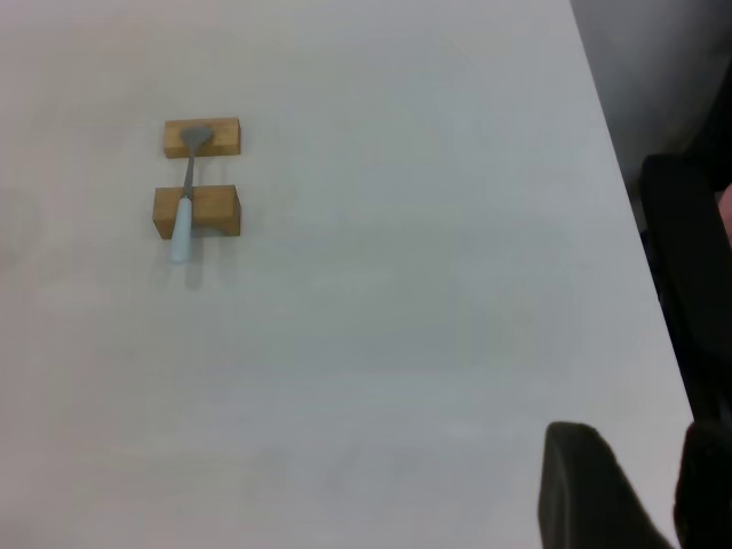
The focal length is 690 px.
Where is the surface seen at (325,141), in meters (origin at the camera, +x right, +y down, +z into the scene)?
(-0.029, -0.118, 0.588)

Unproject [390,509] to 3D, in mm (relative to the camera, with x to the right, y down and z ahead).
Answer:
(20, 146, 446)

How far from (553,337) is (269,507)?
0.754ft

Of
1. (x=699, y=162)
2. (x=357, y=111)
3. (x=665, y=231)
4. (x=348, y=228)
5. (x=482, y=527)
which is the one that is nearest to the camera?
(x=482, y=527)

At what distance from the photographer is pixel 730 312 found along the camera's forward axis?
26.03 inches

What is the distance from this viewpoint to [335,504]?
1.466 ft

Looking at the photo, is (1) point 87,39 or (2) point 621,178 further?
(1) point 87,39

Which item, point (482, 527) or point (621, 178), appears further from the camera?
point (621, 178)

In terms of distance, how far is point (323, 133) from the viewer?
0.592 metres

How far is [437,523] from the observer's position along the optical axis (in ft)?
1.449

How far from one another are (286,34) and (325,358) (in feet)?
1.062

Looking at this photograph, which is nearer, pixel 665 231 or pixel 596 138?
pixel 596 138

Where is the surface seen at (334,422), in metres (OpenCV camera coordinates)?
(-0.017, 0.097, 0.472)

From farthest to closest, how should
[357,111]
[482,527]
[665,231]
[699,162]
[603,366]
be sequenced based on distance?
[699,162], [665,231], [357,111], [603,366], [482,527]

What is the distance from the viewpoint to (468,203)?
559 millimetres

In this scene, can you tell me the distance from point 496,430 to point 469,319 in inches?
3.28

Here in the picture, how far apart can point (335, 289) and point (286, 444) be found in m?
0.120

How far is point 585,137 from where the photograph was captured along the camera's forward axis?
0.591m

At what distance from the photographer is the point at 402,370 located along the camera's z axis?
1.610 ft

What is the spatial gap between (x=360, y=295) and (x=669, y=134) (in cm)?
76.2

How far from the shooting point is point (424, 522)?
44.2 cm

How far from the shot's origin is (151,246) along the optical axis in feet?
1.763

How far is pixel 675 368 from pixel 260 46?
44.2 centimetres
